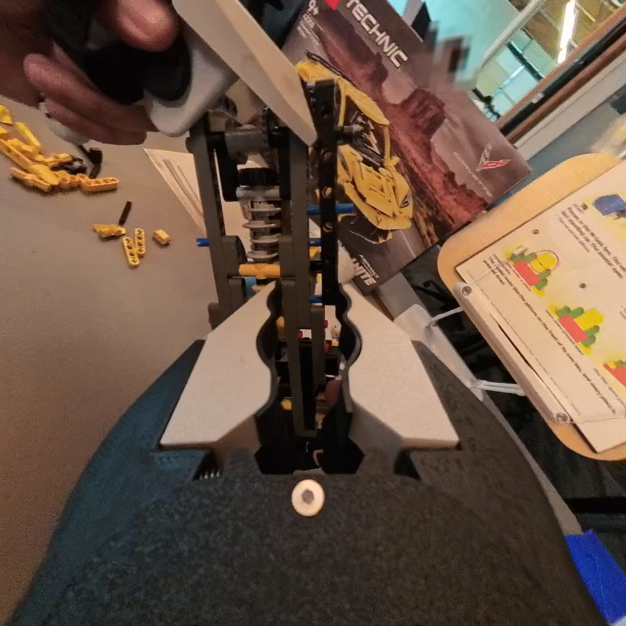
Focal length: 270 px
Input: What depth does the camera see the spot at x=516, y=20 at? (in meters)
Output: 2.607
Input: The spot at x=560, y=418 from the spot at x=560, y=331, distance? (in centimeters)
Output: 10.8
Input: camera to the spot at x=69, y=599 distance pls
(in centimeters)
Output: 3.9
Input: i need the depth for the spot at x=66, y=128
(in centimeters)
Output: 15.1
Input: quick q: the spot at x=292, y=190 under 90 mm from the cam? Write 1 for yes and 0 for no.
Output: 0
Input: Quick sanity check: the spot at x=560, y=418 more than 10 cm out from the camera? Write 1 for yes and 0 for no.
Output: 1
